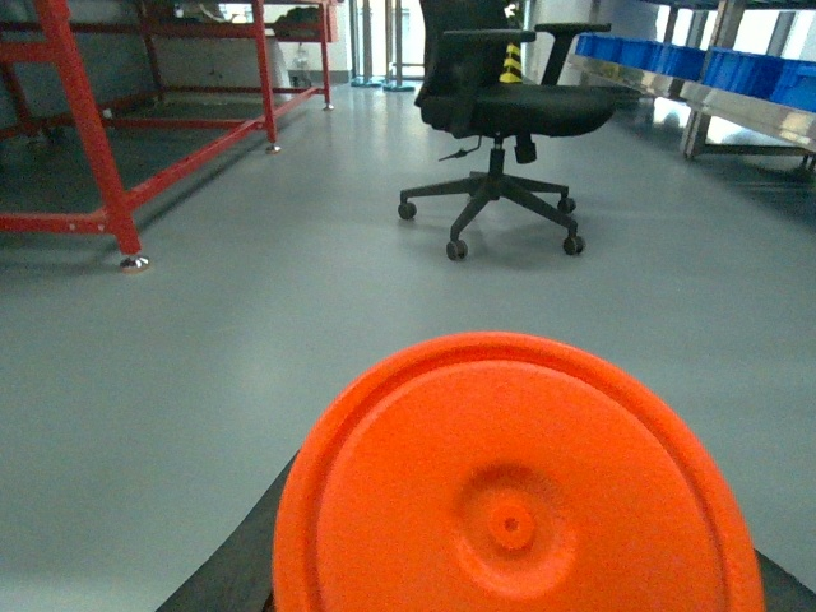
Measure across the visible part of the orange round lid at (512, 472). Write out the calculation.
True size ~ 5.7 cm
Edges: (291, 472), (719, 472)
Size in the image = 719 - 291 = 428 px
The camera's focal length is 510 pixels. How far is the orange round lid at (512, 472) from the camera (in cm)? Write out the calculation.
Depth = focal length * true size / size in the image = 510 * 5.7 / 428 = 6.8 cm
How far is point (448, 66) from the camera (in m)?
1.48
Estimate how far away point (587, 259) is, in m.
1.56
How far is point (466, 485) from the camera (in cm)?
6.9
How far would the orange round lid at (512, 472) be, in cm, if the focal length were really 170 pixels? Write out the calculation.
Depth = focal length * true size / size in the image = 170 * 5.7 / 428 = 2.3 cm
